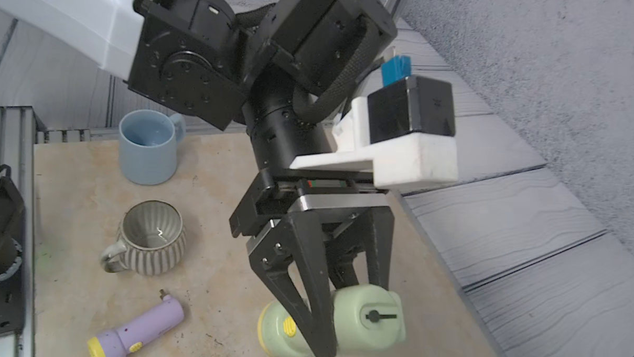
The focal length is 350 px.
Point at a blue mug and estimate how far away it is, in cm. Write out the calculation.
Position in the image: (150, 131)
Edges: (119, 147), (176, 147)
Apparent span = 176 - 119 = 57 px
Actual span ≈ 9.1 cm
Distance = focal length × actual span / apparent span = 350 × 9.1 / 57 = 55.9 cm
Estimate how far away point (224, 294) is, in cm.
54.7
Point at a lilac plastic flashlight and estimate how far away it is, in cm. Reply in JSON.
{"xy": [119, 341], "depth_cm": 43.9}
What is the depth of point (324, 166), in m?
0.215
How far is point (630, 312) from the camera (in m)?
0.489
